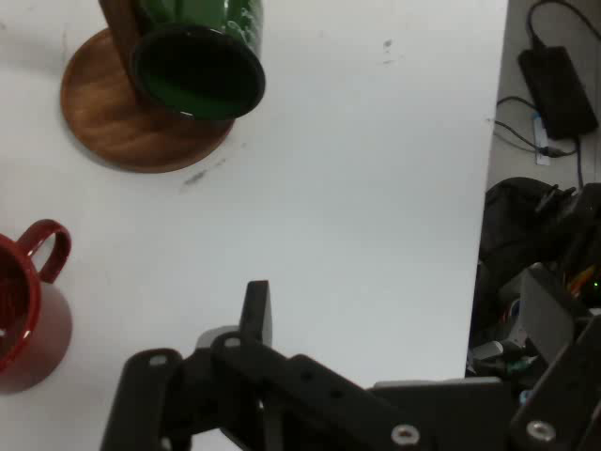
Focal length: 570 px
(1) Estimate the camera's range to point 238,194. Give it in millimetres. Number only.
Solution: 464
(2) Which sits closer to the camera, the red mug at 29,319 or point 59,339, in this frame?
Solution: red mug at 29,319
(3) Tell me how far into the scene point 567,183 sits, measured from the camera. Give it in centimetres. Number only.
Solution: 119.8
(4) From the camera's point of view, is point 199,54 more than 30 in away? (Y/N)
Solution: N
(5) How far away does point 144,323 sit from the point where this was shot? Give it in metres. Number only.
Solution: 0.425
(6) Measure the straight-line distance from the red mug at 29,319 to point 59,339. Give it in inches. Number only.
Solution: 2.6
